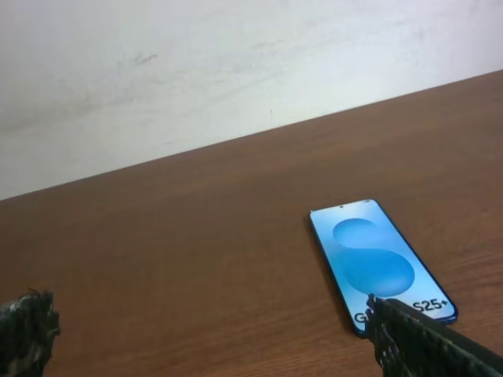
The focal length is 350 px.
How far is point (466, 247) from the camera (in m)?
0.31
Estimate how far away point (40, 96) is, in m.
0.56
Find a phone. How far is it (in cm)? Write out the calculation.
Pixel: (378, 267)
Edge pixels: (337, 284), (415, 253)
Apparent size = √((415 − 337)² + (284 − 253)²) = 84 px
Real size ≈ 7.6 cm
Distance from the camera = focal length × real size / apparent size = 350 × 7.6 / 84 = 31.7 cm
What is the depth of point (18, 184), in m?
0.64
